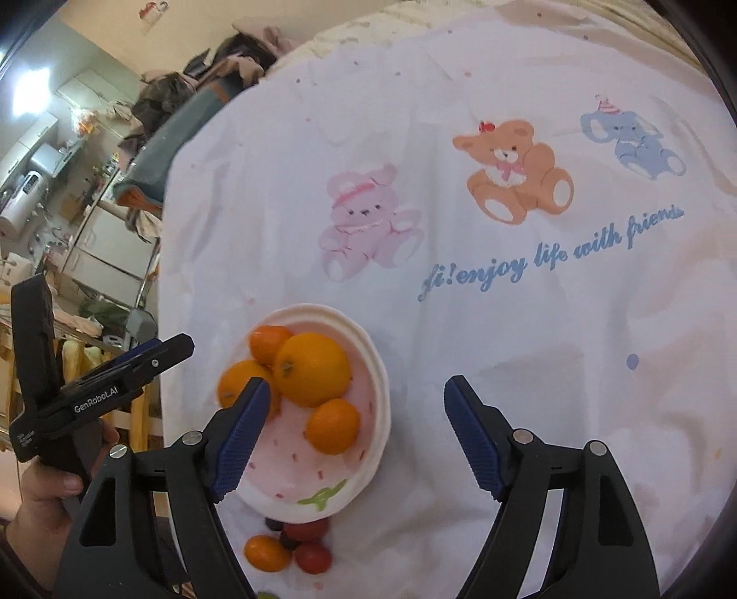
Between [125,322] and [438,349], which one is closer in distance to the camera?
[438,349]

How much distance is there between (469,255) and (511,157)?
122 mm

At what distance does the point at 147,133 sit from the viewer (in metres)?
0.534

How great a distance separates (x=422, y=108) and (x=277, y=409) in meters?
0.395

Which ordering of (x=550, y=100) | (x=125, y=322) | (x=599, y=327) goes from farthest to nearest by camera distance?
(x=125, y=322), (x=550, y=100), (x=599, y=327)

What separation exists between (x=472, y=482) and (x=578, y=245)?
0.190 meters

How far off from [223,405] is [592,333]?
0.301m

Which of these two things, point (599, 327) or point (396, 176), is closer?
point (599, 327)

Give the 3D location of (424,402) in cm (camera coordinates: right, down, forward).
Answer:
(4.6, 6.6, 18.3)

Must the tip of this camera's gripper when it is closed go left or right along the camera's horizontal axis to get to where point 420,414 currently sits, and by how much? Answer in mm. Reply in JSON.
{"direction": "right", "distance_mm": 42}

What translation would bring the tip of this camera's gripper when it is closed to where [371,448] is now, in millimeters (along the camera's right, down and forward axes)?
(9, 64, 55)

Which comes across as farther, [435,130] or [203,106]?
[203,106]

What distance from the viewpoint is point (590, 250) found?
0.159 metres

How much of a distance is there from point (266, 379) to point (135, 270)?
8.440ft

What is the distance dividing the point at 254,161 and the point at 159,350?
397 millimetres

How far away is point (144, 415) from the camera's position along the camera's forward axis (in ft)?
3.496

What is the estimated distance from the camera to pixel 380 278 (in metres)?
0.250

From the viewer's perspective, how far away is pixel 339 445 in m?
0.187

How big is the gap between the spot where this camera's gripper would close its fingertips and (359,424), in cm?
8.3

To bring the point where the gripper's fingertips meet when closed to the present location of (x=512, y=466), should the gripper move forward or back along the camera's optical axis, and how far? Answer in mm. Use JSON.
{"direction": "back", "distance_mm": 66}

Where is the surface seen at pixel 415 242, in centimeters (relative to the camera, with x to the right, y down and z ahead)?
(5.1, -5.7, 24.3)

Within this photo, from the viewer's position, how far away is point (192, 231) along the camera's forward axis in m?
0.391

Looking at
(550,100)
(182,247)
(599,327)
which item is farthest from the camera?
(182,247)

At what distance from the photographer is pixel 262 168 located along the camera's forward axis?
1.339 feet

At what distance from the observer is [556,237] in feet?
0.585

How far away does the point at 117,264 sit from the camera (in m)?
1.767

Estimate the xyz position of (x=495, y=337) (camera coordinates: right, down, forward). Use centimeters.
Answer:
(9.6, 2.1, 18.1)
